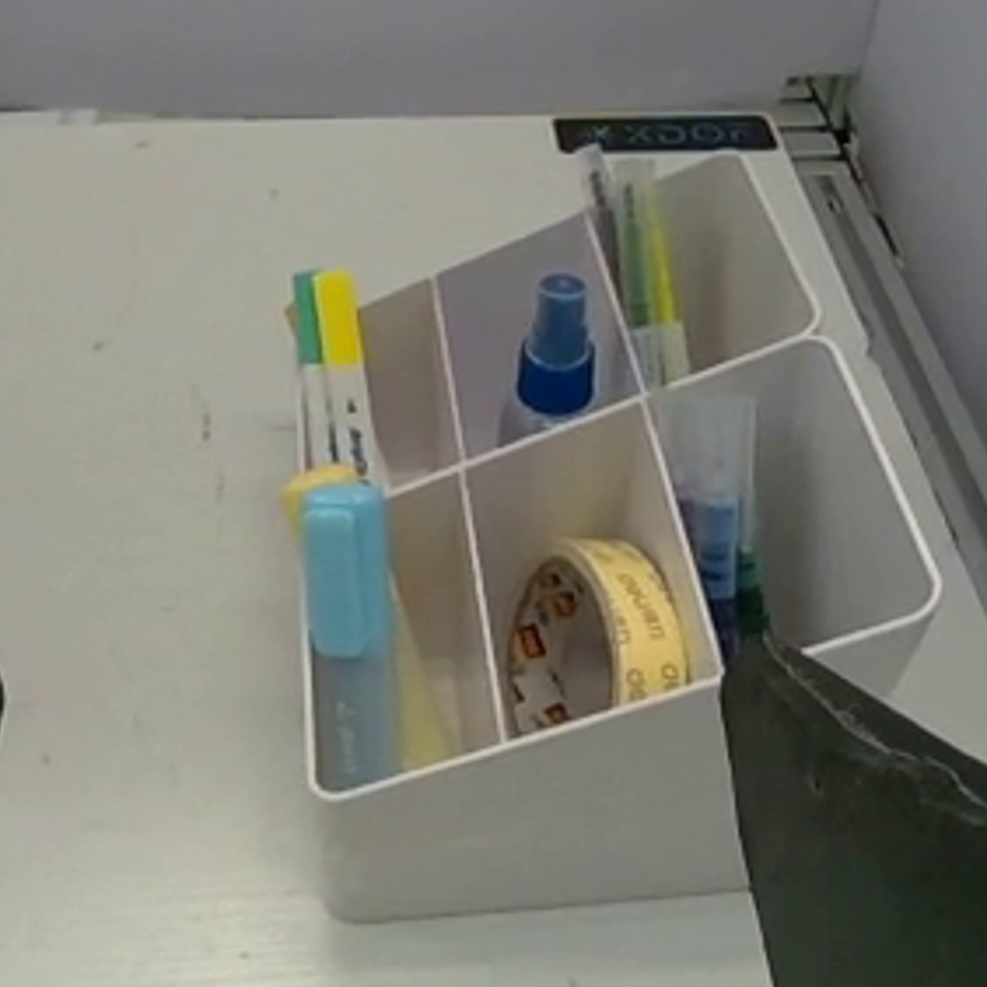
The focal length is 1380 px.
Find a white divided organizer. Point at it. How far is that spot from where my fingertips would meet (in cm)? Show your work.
Where the fingertips would meet: at (356, 663), depth ≈ 14.9 cm
White divided organizer: at (603, 806), depth ≈ 35.5 cm
Forward = object depth − fingertip depth = 35.5 − 14.9 = 20.6 cm
Right of the fingertips ≈ 5.5 cm
Down from the fingertips ≈ 6.0 cm
Total distance = √(forward² + right² + down²) = √(20.6² + 5.5² + 6.0²) = 22.1 cm
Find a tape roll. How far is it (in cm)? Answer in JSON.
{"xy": [617, 610], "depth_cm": 34.9}
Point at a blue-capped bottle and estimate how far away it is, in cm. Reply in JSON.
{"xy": [558, 351], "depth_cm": 39.0}
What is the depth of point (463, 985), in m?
0.38
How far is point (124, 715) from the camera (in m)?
0.45
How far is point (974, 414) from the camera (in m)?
0.60
